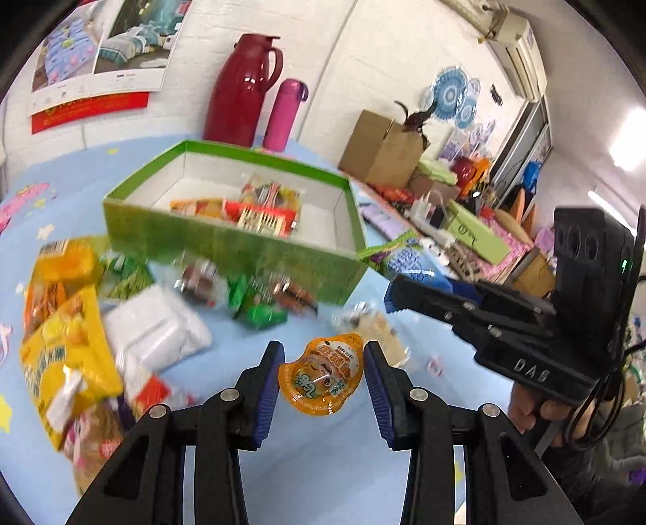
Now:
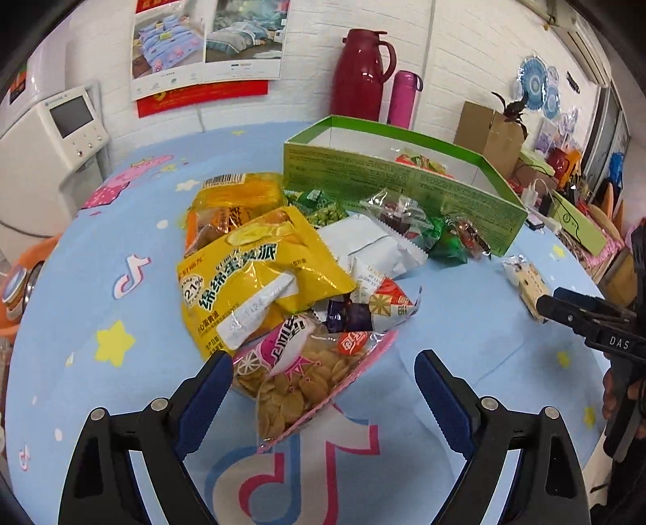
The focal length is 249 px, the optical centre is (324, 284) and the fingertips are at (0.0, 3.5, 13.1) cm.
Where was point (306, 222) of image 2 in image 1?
[97, 308]
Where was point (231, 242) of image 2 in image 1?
[43, 335]
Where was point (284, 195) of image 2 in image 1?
[98, 262]
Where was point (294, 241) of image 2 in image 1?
[77, 341]
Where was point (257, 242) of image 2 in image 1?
[54, 341]
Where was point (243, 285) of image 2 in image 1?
[51, 382]
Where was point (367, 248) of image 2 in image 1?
[144, 337]
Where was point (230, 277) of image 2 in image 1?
[43, 374]
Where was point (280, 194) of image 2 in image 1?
[93, 263]
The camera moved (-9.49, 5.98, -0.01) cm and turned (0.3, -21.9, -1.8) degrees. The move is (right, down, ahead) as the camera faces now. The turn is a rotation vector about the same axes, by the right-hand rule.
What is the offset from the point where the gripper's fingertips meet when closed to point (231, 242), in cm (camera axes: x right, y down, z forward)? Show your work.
Match in image 1: (43, 335)
Lens distortion: too large to triangulate
Estimated depth ≈ 15.4 cm
Right of the camera ≈ -6.1 cm
Down from the camera ≈ -2.7 cm
From the fingertips = (right, down, depth) - fingertips = (-6.1, -2.7, 15.4) - (0.0, 3.5, 13.1) = (-6.1, -6.2, 2.3) cm
Between the fingers? no
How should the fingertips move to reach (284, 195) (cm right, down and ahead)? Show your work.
Match in image 1: (98, 262)
Lens distortion: noticeable, but triangulation still works here
With the camera's turn undone = (98, 262) rotated by (-0.3, 21.9, 1.8) degrees = (232, 264)
Parallax in y = 264 - 195 = 69 px
Pixels from centre = 264 - 284 = -20 px
Depth = (focal length · move down - pixels from centre · move ahead) / parallax = (249 · 5.98 - (-20) · (-0.01)) / 69 = (1489.02 - 0.2) / 69 = 1488.82 / 69 = 21.6 cm
Right of the camera ≈ -3.7 cm
Down from the camera ≈ -8.1 cm
From the fingertips = (right, down, depth) - fingertips = (-3.7, -8.1, 21.6) - (0.0, 3.5, 13.1) = (-3.7, -11.6, 8.5) cm
Between the fingers? no
